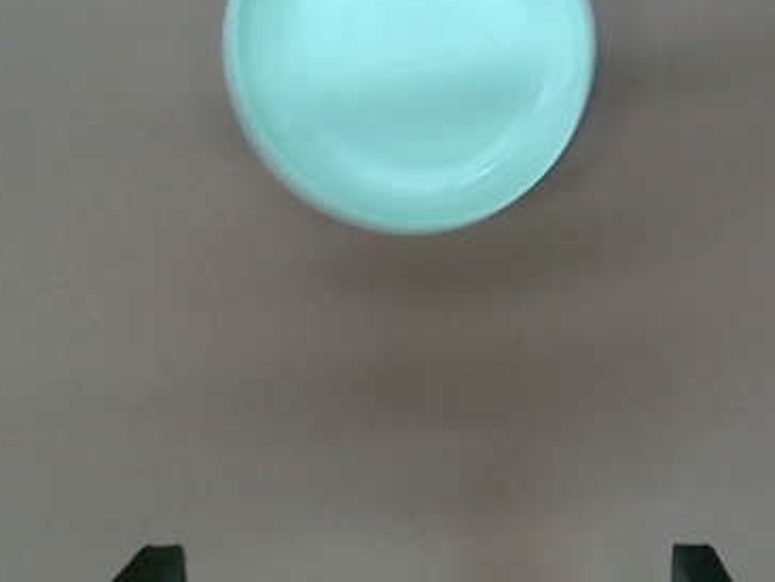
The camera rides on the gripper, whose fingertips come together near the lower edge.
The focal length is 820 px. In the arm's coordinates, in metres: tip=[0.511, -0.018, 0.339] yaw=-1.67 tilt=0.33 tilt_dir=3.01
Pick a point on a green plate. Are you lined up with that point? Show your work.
Green plate: at (407, 32)
Going straight down, the gripper lands at: (467, 121)
Offset right in the image ≈ -0.031 m
Offset up in the image ≈ 0.050 m
Image right, in the arm's axes = (cos(yaw), sin(yaw)) = (cos(-1.67), sin(-1.67)) = (-0.099, -0.995)
Image up, in the arm's axes = (-sin(yaw), cos(yaw)) = (0.995, -0.099)
Move = offset right × image right + offset up × image up = -0.031 × (-0.099, -0.995) + 0.050 × (0.995, -0.099) = (0.053, 0.026) m
New position = tip + move = (0.511, -0.018) + (0.053, 0.026) = (0.564, 0.008) m
Distance to move = √(0.053² + 0.026²) = 0.059 m
Lined up (within 0.02 m)? 0.059 ≥ 0.02, so no
